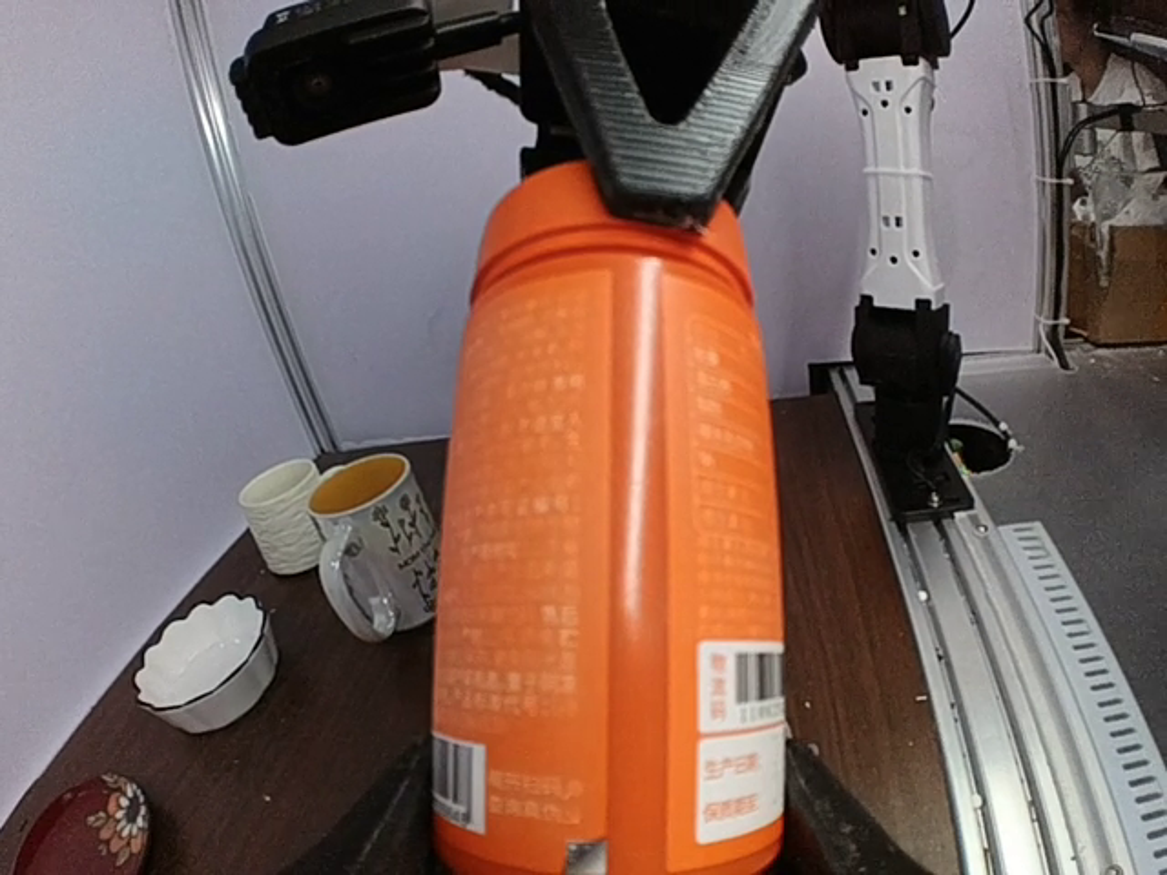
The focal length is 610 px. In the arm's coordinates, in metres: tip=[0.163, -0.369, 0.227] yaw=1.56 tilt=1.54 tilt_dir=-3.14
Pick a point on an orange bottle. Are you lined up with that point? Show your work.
Orange bottle: pixel (609, 710)
Where the gripper would land, going straight down: (606, 774)
Error right in the picture ≈ 0.008 m
Error up in the picture ≈ -0.016 m, ignoring height (the point only appears above the landing spot because of the viewpoint)
Picture right, in the arm's axes = (cos(yaw), sin(yaw)) = (cos(1.56), sin(1.56)) = (0.011, 1.000)
Picture up, in the arm's axes = (-sin(yaw), cos(yaw)) = (-1.000, 0.011)
Move = error right × picture right + error up × picture up = 0.008 × (0.011, 1.000) + (-0.016) × (-1.000, 0.011) = (0.016, 0.008) m
Target = tip + move = (0.163, -0.369) + (0.016, 0.008) = (0.179, -0.361) m
Distance to move = √(0.016² + 0.008²) = 0.018 m
Lined up (within 0.02 m)? 0.018 < 0.02, so yes
